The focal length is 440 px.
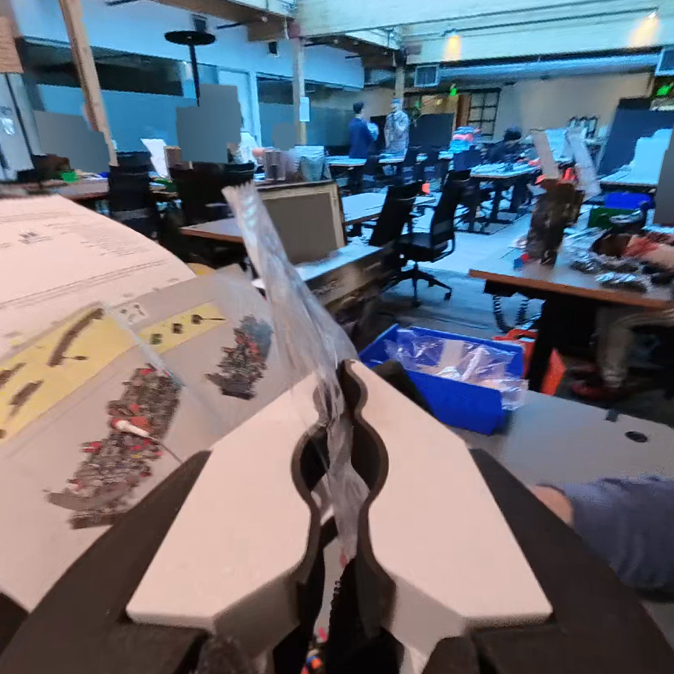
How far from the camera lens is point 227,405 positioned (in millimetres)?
497

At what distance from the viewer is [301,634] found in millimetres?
415

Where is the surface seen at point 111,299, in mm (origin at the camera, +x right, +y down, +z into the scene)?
(-241, -34, 491)

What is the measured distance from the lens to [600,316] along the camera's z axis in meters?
2.191

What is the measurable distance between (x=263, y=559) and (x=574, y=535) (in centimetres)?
5.3

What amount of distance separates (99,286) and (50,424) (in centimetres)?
18.3

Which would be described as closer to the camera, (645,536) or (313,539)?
(313,539)

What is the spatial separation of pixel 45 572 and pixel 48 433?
0.111 m

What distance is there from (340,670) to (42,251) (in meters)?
0.520

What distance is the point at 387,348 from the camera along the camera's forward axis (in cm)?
89.3

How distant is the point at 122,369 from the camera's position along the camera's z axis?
41.9cm

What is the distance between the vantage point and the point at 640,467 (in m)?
0.701

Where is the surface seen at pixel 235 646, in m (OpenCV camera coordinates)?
(-0.014, 0.042, 0.053)

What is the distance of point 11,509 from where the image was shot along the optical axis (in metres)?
0.330

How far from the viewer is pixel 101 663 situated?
0.169ft
